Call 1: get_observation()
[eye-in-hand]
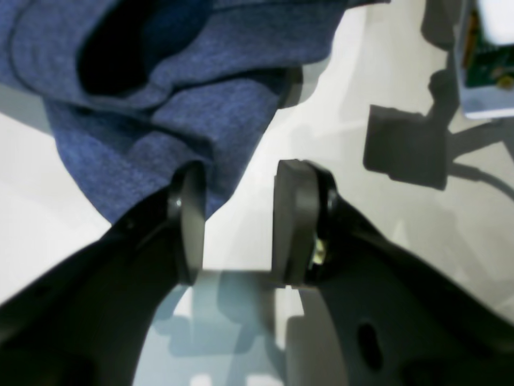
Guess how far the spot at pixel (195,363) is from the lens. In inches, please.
4.9

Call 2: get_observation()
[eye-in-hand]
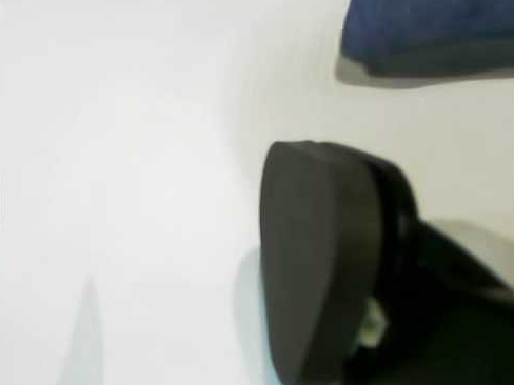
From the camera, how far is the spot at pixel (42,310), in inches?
7.5

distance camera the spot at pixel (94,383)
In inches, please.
7.1

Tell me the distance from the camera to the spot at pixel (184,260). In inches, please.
7.0

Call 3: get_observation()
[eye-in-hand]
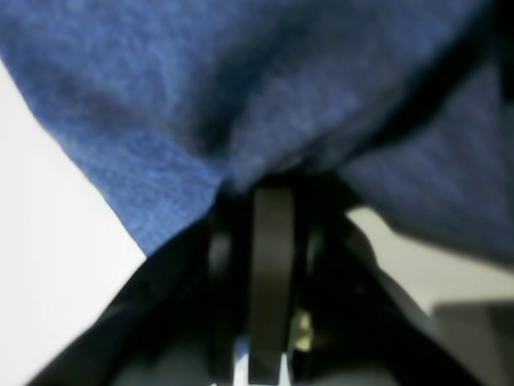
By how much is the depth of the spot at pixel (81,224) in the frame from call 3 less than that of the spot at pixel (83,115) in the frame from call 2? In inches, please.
2.0

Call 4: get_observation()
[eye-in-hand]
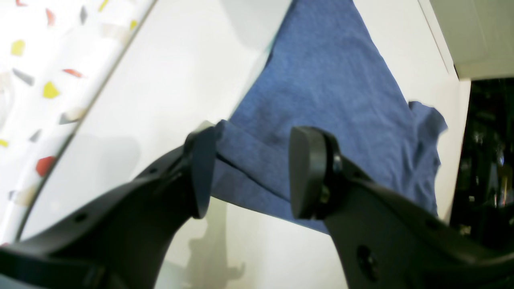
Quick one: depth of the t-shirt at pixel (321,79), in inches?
12.3

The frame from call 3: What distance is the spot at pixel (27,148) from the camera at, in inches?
6.2

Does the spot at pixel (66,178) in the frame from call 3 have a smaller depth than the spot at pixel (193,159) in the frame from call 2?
Yep

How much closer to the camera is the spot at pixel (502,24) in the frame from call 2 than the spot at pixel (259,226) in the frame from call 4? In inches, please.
5.1

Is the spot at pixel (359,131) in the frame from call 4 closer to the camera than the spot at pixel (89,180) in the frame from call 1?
Nope

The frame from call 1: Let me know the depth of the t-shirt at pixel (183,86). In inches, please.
4.4

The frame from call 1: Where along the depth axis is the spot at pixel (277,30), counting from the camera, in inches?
4.0

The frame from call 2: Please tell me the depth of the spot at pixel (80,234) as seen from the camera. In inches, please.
7.5

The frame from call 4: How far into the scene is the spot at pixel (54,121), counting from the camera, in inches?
5.5

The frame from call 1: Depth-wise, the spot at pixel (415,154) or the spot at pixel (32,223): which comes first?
spot at pixel (32,223)

